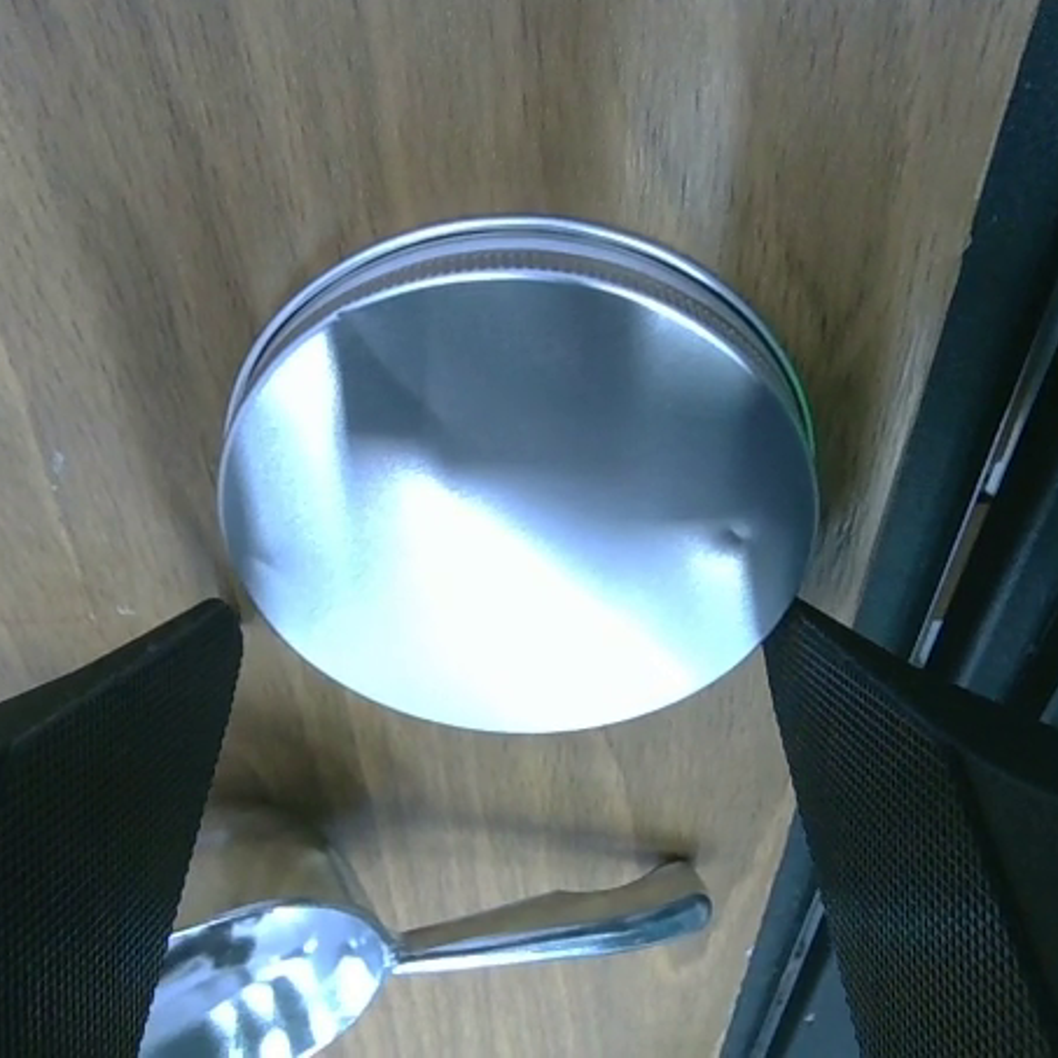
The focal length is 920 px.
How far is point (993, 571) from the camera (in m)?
0.149
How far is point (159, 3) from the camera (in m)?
0.096
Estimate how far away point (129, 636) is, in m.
0.157
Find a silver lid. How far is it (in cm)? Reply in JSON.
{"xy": [519, 491], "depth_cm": 11.9}
